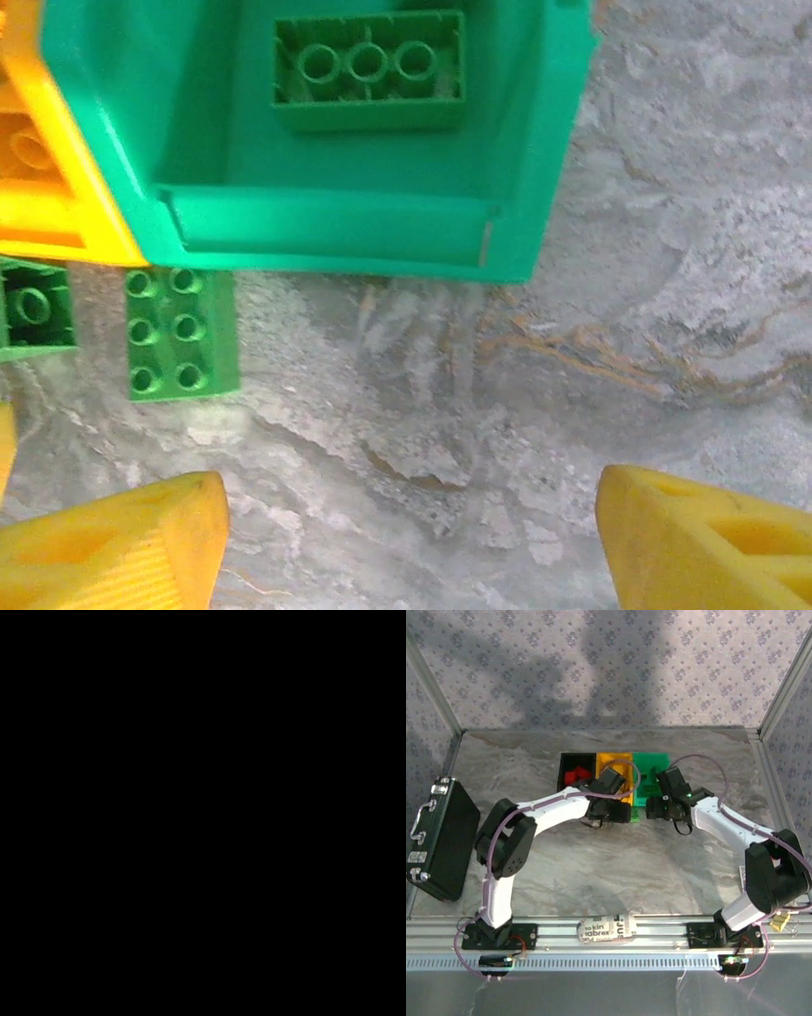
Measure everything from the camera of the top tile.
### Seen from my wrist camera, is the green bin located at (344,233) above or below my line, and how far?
0.029 metres up.

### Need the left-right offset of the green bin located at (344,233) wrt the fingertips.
0.019 metres to the left.

